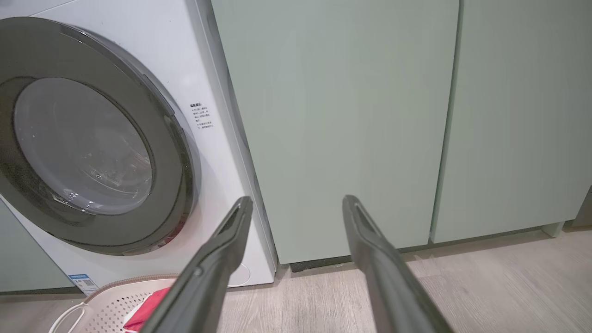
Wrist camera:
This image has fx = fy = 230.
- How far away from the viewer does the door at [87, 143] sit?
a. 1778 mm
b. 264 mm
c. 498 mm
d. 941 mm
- c.
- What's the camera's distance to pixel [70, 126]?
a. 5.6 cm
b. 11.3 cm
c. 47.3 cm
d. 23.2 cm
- c.
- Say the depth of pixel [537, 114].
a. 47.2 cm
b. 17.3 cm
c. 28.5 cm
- a.
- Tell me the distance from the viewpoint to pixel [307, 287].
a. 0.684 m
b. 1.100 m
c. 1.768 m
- a.
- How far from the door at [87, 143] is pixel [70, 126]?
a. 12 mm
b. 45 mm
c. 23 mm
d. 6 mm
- b.
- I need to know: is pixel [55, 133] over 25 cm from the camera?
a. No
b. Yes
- b.
